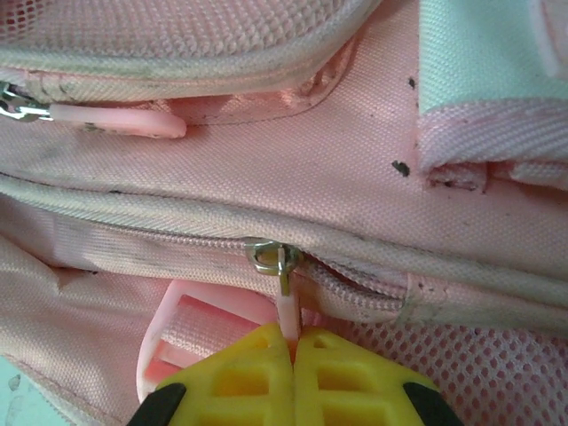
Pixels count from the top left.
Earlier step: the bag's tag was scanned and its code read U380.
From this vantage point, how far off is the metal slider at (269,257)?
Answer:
approx. 7.7 cm
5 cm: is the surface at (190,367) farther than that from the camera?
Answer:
yes
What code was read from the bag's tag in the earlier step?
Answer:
U380
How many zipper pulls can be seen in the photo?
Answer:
Two zipper pulls can be seen.
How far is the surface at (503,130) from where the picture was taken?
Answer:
approx. 6.5 cm
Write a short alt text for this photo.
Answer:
Gripper holding a zipper pull on a pink bag
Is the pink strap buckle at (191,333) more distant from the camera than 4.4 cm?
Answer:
yes
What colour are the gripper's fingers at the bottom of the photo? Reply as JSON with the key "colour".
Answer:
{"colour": "yellow"}
